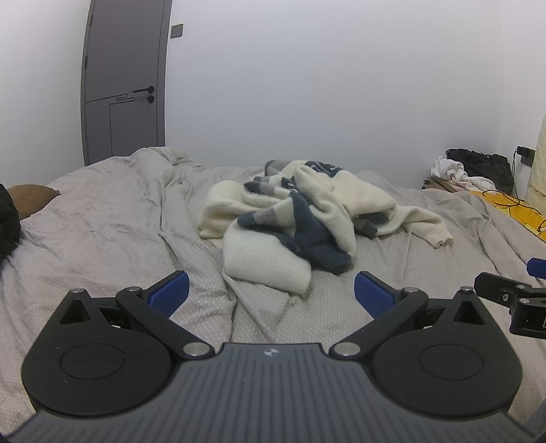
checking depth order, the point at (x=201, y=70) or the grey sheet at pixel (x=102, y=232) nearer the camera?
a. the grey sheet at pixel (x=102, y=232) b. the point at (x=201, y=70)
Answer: a. the grey sheet at pixel (x=102, y=232)
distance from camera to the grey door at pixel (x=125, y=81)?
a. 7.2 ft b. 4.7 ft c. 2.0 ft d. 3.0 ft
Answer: b. 4.7 ft
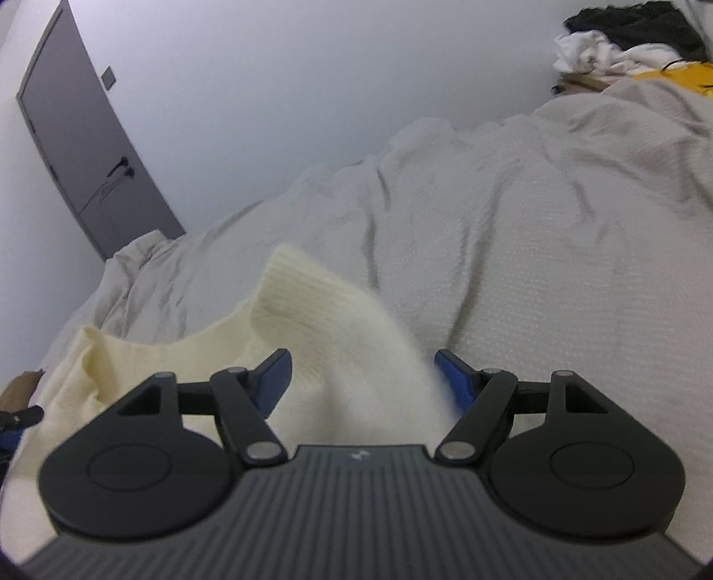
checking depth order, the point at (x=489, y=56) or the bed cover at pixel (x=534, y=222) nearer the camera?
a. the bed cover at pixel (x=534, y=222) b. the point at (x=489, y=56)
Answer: a. the bed cover at pixel (x=534, y=222)
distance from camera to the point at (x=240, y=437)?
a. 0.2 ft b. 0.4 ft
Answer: a. 0.2 ft
